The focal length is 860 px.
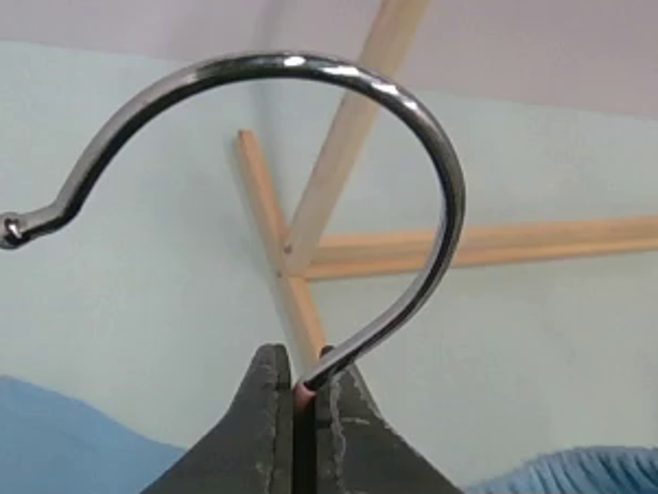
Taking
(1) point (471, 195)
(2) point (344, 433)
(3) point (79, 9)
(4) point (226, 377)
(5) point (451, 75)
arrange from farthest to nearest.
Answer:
(5) point (451, 75)
(1) point (471, 195)
(3) point (79, 9)
(4) point (226, 377)
(2) point (344, 433)

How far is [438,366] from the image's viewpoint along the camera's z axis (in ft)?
2.10

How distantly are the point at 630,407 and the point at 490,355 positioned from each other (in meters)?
0.12

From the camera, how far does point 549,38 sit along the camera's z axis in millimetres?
813

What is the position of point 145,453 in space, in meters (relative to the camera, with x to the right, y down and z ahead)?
(-0.115, 0.130, 0.531)

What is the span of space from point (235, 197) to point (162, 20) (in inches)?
6.77

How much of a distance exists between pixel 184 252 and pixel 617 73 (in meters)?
0.49

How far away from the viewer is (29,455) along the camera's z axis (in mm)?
510

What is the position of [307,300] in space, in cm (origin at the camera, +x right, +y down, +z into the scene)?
(-1.6, 3.9, 61.6)

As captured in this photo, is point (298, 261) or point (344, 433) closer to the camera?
point (344, 433)

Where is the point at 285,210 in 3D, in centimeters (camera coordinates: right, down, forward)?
(-3.6, -2.9, 69.2)

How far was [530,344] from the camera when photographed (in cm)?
67.8

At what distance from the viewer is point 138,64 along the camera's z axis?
2.451 feet

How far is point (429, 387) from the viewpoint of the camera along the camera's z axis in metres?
0.62

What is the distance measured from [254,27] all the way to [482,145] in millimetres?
240

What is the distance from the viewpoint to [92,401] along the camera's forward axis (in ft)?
1.78

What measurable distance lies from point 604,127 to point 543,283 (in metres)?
0.25

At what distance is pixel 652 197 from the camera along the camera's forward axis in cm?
84.4

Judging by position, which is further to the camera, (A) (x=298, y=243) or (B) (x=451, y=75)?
(B) (x=451, y=75)

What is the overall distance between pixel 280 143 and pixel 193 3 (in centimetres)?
13.7

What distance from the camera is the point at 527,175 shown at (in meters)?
0.81

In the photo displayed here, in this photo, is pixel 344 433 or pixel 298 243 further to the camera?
pixel 298 243

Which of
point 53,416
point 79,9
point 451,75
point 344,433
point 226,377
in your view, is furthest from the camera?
point 451,75
